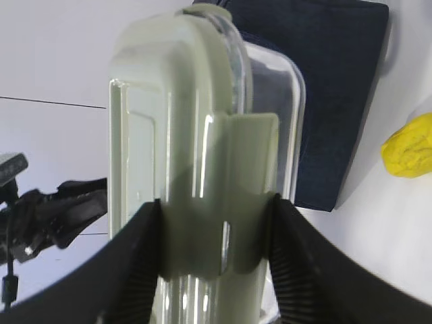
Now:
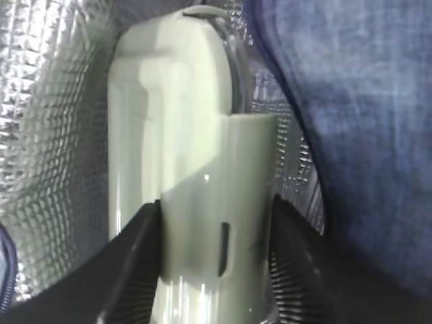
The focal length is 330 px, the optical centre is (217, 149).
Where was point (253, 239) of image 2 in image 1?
moved
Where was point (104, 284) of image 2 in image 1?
on the gripper
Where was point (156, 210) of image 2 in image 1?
on the gripper
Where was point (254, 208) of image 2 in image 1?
moved
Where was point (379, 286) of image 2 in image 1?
on the gripper
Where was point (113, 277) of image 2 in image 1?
on the gripper
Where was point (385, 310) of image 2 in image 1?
on the gripper
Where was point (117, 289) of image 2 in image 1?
on the gripper
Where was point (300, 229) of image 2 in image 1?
on the gripper
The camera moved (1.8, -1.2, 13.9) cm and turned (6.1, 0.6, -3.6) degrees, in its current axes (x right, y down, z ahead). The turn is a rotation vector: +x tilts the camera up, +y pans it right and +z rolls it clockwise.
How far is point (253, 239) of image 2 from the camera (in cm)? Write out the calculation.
Match in image 1: it moved, so can't triangulate
Depth by eye ≈ 10.5 cm
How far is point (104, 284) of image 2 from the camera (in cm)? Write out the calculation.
Match in image 1: it moves with the camera, so can't triangulate
Depth by eye ≈ 6.9 cm
